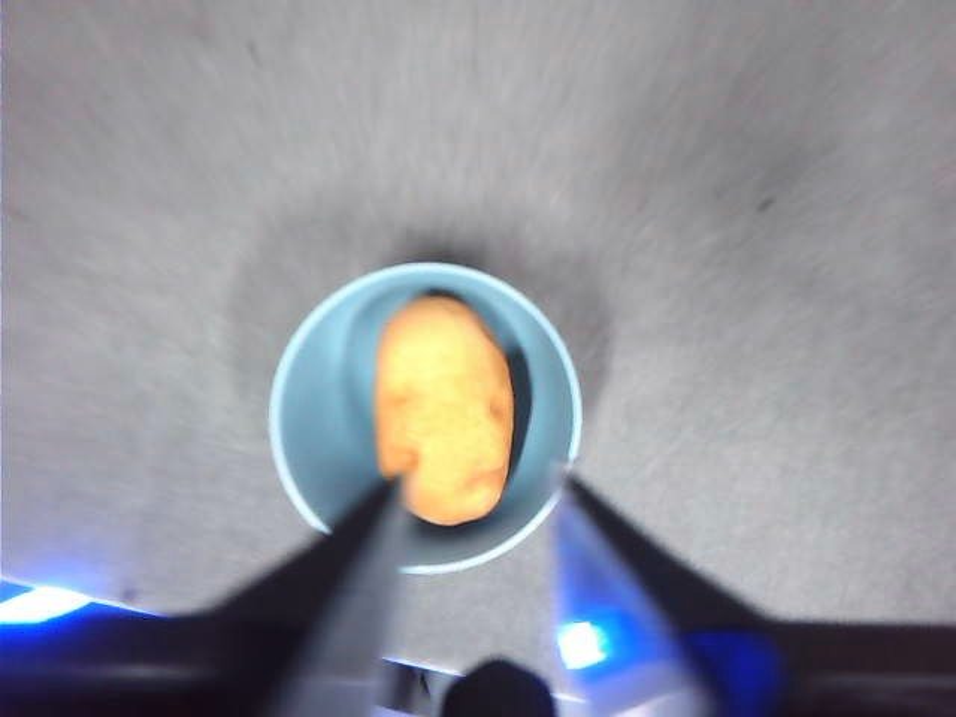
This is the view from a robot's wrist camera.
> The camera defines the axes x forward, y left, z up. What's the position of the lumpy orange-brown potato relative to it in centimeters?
(25.7, 1.8, -1.0)
